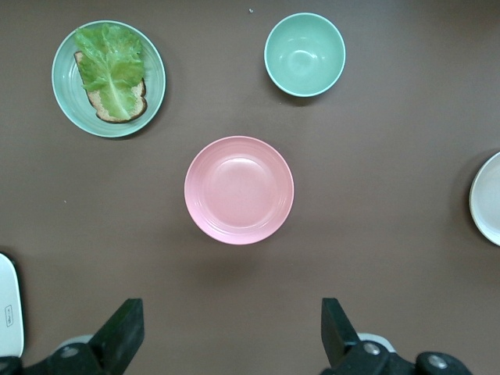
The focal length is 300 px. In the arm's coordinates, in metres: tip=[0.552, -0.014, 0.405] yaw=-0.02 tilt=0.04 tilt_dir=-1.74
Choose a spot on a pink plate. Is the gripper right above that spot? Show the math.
Pink plate: pixel (240, 190)
Where the gripper would land: (248, 196)
Gap right in the picture ≈ -0.015 m
Gap up in the picture ≈ 0.012 m
Picture right, in the arm's axes = (cos(yaw), sin(yaw)) = (cos(-0.02), sin(-0.02)) = (1.000, -0.020)
Picture up, in the arm's axes = (-sin(yaw), cos(yaw)) = (0.020, 1.000)
Move = gap right × picture right + gap up × picture up = -0.015 × (1.000, -0.020) + 0.012 × (0.020, 1.000) = (-0.015, 0.012) m
Target = tip + move = (0.552, -0.014) + (-0.015, 0.012) = (0.537, -0.002) m
Distance to move = √((-0.015)² + 0.012²) = 0.019 m
Lined up (within 0.02 m)? 0.019 < 0.02, so yes
